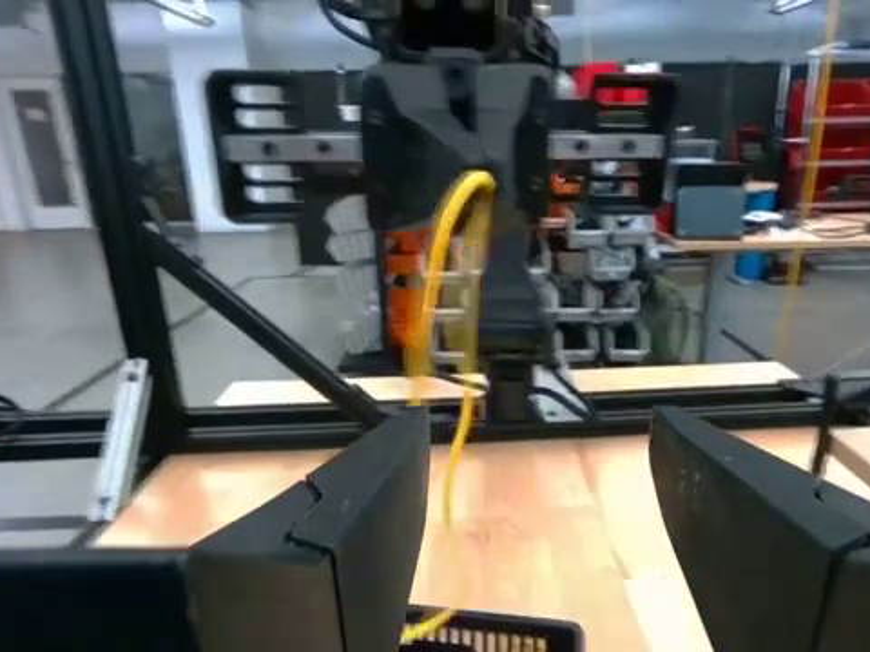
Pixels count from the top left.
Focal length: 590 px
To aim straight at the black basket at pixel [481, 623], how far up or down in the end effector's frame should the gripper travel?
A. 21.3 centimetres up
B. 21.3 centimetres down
B
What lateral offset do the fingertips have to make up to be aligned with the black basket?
1.1 centimetres to the left
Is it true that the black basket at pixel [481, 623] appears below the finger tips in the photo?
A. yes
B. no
A
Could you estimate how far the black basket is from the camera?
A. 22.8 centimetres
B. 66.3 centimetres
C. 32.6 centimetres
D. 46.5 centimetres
C
